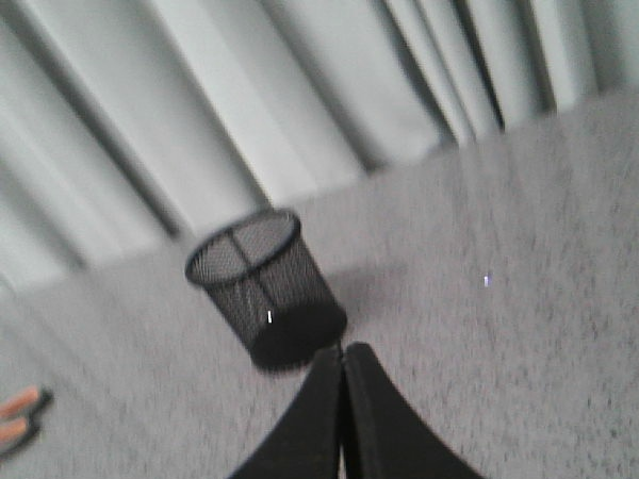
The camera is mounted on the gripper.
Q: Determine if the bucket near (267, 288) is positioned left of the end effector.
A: yes
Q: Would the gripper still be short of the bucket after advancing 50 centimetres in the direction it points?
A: no
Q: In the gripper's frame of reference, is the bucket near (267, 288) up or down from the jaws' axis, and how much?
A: 7.6 centimetres down
